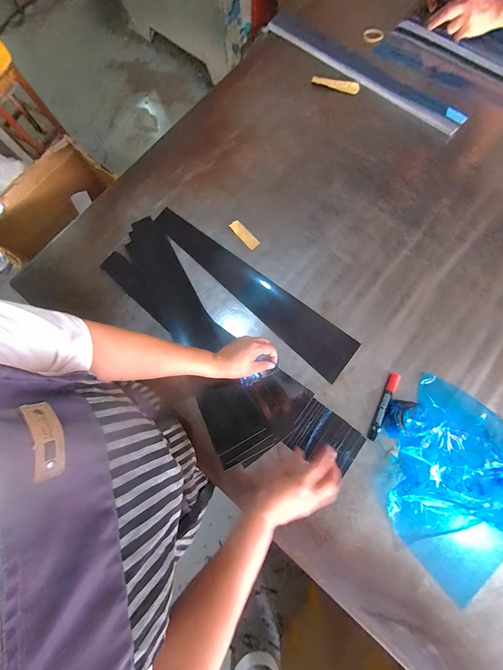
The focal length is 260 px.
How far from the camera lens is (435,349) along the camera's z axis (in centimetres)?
51.9

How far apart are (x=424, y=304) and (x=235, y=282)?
408 mm

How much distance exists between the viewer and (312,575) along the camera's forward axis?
0.456m

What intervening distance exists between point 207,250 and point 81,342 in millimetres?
368

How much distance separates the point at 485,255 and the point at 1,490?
2.697 feet

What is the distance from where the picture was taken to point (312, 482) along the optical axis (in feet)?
1.246

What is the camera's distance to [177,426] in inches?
17.80

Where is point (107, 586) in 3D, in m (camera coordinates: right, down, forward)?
(-0.109, 0.190, 0.193)

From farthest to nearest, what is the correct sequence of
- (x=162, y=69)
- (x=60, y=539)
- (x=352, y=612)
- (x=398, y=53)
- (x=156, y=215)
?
(x=162, y=69), (x=398, y=53), (x=156, y=215), (x=352, y=612), (x=60, y=539)

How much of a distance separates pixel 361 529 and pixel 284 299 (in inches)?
18.25

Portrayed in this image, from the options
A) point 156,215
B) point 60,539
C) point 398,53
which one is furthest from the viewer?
point 398,53

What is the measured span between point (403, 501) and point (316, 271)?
478 millimetres

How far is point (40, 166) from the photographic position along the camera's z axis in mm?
866

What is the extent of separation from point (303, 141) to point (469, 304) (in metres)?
0.544

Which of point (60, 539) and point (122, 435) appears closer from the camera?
point (60, 539)

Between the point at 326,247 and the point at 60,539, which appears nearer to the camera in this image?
the point at 60,539

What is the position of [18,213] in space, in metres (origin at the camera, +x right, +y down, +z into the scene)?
(-0.830, -0.435, 0.912)

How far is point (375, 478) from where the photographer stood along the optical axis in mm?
482

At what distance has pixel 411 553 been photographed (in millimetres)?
461

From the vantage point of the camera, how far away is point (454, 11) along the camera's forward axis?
64.2 centimetres

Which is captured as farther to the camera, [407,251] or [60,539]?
[407,251]

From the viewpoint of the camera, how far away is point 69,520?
18.8 cm

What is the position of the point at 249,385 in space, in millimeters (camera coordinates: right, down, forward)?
(-4, 101, 516)
